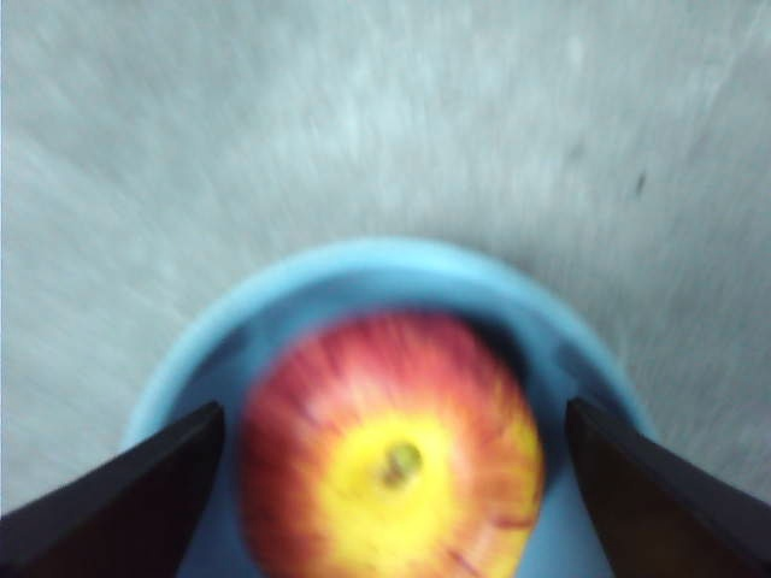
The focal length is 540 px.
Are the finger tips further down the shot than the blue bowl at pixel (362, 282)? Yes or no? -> Yes.
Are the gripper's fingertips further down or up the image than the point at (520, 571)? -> Up.
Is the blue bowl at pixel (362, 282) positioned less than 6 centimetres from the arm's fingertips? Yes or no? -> Yes.
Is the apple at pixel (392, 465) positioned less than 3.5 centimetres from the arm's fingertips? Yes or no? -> Yes.
